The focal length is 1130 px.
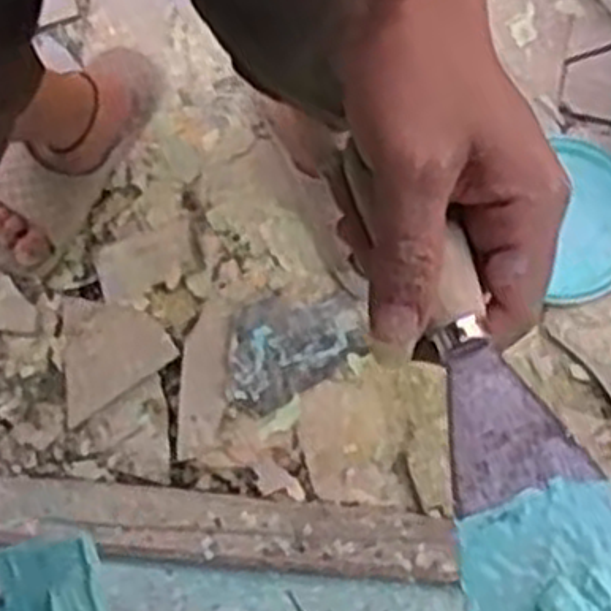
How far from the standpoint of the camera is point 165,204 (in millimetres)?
1212

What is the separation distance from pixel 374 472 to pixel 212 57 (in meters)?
0.481

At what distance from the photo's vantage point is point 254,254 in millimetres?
1192

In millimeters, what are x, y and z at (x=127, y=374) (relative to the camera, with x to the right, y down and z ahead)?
(-185, 71, 1196)

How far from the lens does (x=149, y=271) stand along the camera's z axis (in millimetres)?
1207

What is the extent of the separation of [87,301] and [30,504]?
0.698 feet

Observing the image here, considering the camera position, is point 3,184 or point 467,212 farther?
point 3,184

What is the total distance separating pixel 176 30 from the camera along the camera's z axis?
1.235 meters

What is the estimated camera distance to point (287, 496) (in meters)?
1.168

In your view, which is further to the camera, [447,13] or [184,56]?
[184,56]

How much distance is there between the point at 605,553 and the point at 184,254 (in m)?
0.917

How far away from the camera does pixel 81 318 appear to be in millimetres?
1209

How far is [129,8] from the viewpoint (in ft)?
4.080

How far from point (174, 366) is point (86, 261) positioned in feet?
0.490

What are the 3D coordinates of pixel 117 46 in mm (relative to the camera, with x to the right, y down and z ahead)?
(-207, -285, 1234)

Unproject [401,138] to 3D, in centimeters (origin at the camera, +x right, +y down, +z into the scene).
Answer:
(2.8, -5.0, 33.0)

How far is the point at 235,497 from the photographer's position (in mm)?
1154

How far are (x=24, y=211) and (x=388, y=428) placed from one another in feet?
1.439

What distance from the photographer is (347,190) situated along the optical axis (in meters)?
0.382

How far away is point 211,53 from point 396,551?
0.565 m

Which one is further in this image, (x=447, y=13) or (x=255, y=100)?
(x=255, y=100)
